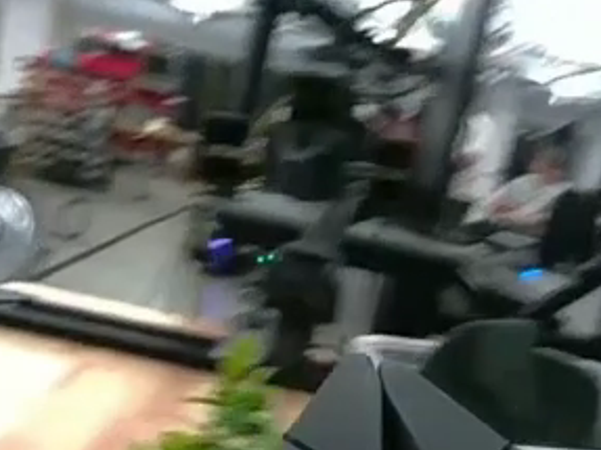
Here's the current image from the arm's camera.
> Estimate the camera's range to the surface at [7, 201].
304.6 centimetres
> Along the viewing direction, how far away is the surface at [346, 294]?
74.8 centimetres
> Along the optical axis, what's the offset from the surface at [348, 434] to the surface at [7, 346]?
54.1 centimetres
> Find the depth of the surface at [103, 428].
51.0 centimetres
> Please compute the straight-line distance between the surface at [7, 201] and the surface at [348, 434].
324.4 centimetres
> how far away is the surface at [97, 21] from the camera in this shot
399.3 centimetres
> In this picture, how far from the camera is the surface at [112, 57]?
403.6 centimetres
